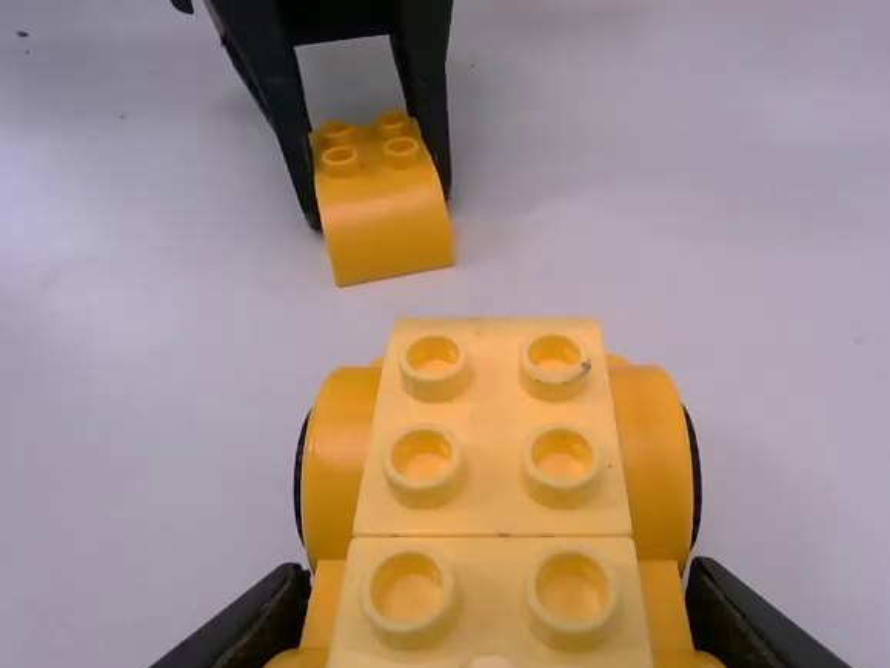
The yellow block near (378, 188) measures 3.1 centimetres across.
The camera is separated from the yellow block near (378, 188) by 15.5 centimetres.
